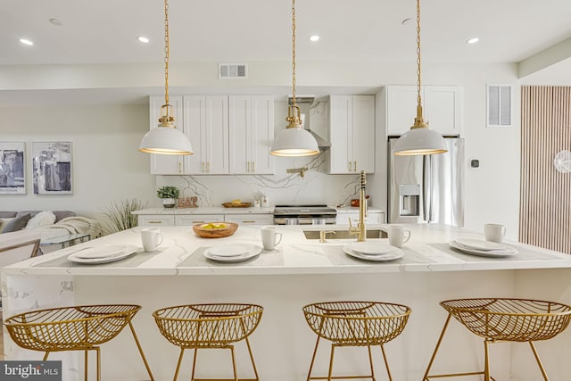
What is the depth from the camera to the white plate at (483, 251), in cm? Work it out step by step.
Opposite edges: (449, 246), (518, 252)
True span across the view ≈ 33.5 cm
Apparent span = √((518 - 449)² + (252 - 246)²) = 69 px
Focal length ≈ 270 px
Depth = focal length × true span / apparent span = 270 × 33.5 / 69 = 131.1 cm
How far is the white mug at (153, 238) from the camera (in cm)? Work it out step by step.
Opposite edges: (151, 228), (151, 252)
True span across the view ≈ 12.7 cm
Apparent span = 252 - 228 = 24 px
Depth = focal length × true span / apparent span = 270 × 12.7 / 24 = 142.9 cm
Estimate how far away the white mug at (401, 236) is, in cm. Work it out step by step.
Opposite edges: (388, 234), (411, 234)
True span across the view ≈ 13.1 cm
Apparent span = 411 - 388 = 23 px
Depth = focal length × true span / apparent span = 270 × 13.1 / 23 = 153.8 cm
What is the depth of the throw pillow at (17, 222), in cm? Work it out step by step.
Opposite edges: (0, 225), (30, 218)
True span across the view ≈ 43.1 cm
Apparent span = √((30 - 0)² + (225 - 218)²) = 31 px
Depth = focal length × true span / apparent span = 270 × 43.1 / 31 = 375.4 cm
